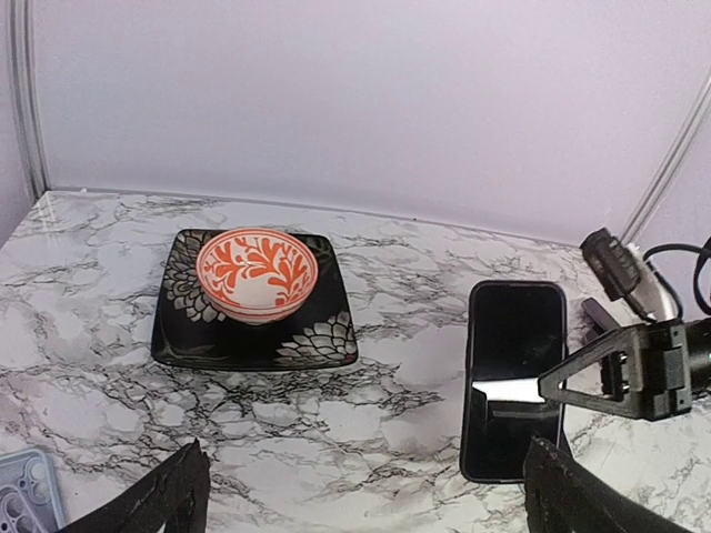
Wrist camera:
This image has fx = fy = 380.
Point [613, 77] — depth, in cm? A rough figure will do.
The z-distance from the camera to point [613, 77] is 49 cm.
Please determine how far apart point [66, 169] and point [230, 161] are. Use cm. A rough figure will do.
Measured point to point, point [66, 169] and point [230, 161] are 29 cm apart.
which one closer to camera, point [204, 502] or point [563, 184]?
Point [204, 502] and point [563, 184] differ in depth, and the closer of them is point [204, 502].
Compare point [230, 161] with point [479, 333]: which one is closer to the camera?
Between point [230, 161] and point [479, 333], the one closer to the camera is point [479, 333].
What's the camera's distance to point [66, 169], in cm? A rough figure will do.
The image puts point [66, 169] at a depth of 46 cm.
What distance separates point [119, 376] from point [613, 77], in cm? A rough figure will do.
Point [119, 376] and point [613, 77] sit about 82 cm from each other.
